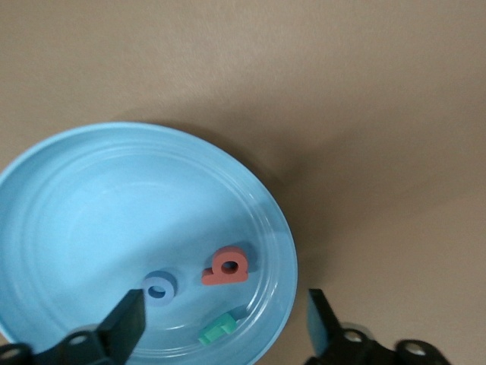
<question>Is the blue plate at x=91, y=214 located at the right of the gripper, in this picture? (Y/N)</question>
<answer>N</answer>
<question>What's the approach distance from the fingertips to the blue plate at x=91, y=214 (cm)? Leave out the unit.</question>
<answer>3.2</answer>
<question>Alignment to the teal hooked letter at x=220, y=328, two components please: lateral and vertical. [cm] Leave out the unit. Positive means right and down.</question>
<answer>[-0.8, 4.5]</answer>
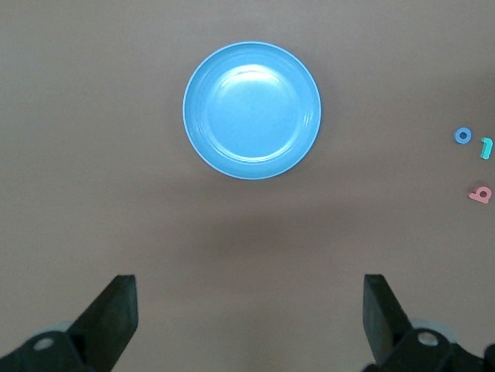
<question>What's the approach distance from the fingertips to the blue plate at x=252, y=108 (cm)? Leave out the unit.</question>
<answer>41.3</answer>
